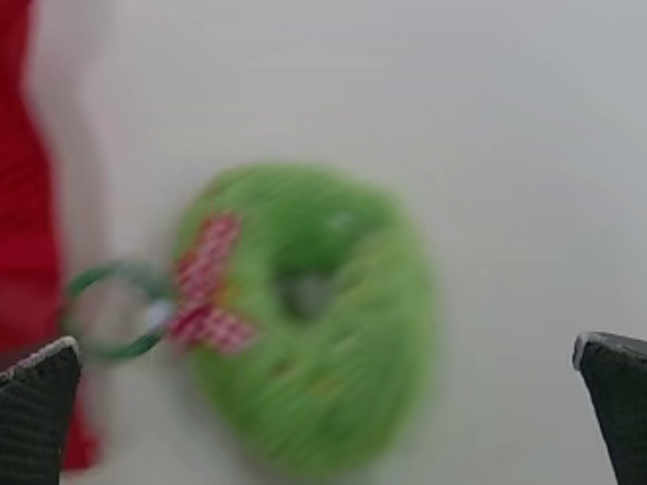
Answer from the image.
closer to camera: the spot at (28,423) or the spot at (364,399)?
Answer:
the spot at (28,423)
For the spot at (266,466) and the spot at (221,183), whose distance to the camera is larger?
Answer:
the spot at (221,183)
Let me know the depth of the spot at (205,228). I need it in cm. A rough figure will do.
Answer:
17 cm
